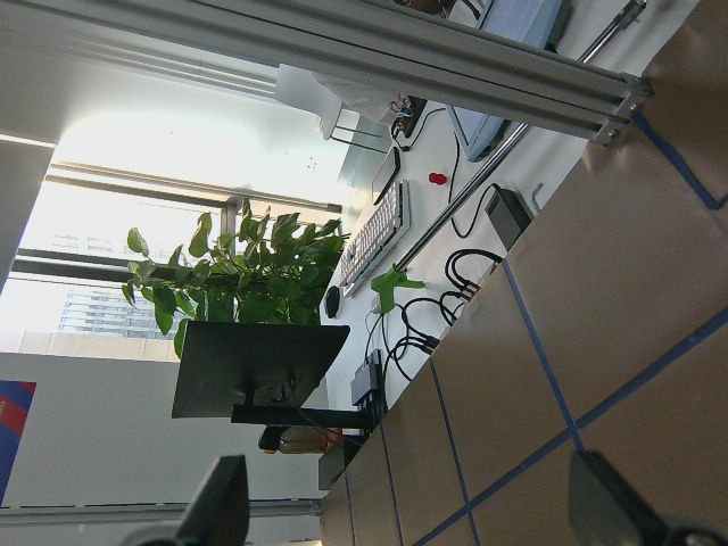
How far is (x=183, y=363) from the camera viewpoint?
1073mm

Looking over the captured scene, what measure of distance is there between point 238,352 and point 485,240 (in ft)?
1.76

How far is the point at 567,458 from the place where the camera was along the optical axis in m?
0.55

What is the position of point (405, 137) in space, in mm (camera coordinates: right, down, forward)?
(93, -325, 1264)

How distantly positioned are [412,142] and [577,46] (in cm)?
54.0

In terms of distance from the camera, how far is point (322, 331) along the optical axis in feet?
3.47

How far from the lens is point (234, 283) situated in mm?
3050

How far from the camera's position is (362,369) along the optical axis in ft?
4.32

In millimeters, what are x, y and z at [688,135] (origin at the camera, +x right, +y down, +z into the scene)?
(279, -119, 456)

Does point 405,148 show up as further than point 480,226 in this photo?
Yes

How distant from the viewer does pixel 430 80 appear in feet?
1.49

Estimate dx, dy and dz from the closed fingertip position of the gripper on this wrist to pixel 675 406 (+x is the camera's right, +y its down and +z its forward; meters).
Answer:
(0.247, 0.054, 0.281)

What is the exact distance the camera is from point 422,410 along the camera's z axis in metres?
0.87

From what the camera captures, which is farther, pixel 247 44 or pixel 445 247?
pixel 445 247

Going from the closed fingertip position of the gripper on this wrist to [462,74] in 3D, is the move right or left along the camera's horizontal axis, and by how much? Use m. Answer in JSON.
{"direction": "right", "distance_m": 0.070}

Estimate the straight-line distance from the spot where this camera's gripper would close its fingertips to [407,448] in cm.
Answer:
78.5

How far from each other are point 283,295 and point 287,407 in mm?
1860

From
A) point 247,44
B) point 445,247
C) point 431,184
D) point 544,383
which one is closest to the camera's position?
point 247,44

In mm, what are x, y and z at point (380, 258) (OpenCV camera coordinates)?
(35, -36, 1316)

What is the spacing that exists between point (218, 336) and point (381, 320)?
1.334 ft

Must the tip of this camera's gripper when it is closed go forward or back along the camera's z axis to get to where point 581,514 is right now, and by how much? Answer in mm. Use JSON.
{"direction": "back", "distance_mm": 23}

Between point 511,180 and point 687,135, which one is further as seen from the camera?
point 511,180

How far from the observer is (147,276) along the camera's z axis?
2.89 meters

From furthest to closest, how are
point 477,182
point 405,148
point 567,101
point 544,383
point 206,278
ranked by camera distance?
point 206,278 → point 405,148 → point 477,182 → point 544,383 → point 567,101

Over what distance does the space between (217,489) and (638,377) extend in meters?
0.46

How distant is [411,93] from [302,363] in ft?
2.57

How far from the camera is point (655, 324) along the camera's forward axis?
46.9 cm
